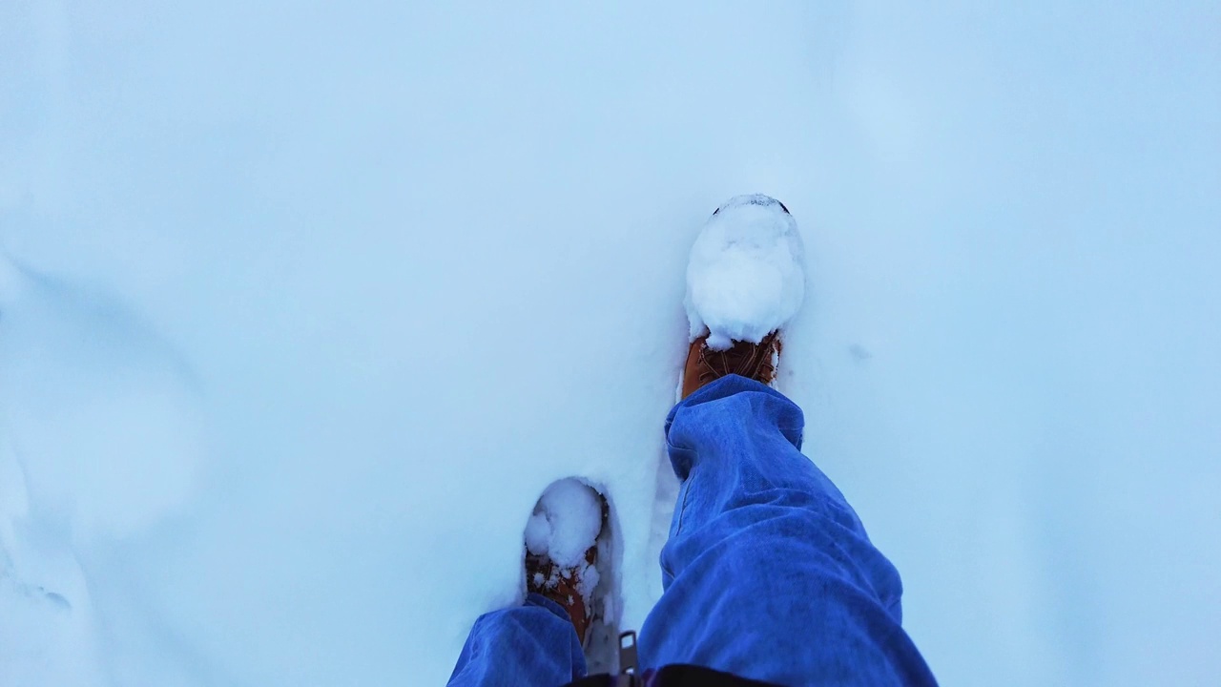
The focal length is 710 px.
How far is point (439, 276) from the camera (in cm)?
75.6
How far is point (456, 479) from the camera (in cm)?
74.7
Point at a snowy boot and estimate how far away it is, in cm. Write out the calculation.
Pixel: (742, 291)
Edge pixels: (720, 377), (764, 196)
Size in pixels = √((764 - 720)² + (377 - 196)²) = 186 px
Physical size ≈ 19.5 cm
Distance = focal length · physical size / size in pixels = 710 · 19.5 / 186 = 74.4 cm
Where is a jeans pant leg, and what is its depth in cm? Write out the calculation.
Pixel: (522, 648)
Edge pixels: (454, 666), (575, 637)
Size in pixels = √((575 - 454)² + (666 - 637)²) = 124 px
Physical size ≈ 12.1 cm
Distance = focal length · physical size / size in pixels = 710 · 12.1 / 124 = 69.3 cm
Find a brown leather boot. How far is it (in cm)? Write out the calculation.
Pixel: (568, 581)
Edge pixels: (581, 644), (598, 494)
Size in pixels = √((598 - 581)² + (644 - 494)²) = 151 px
Physical size ≈ 16.9 cm
Distance = focal length · physical size / size in pixels = 710 · 16.9 / 151 = 79.5 cm
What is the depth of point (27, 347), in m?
0.770
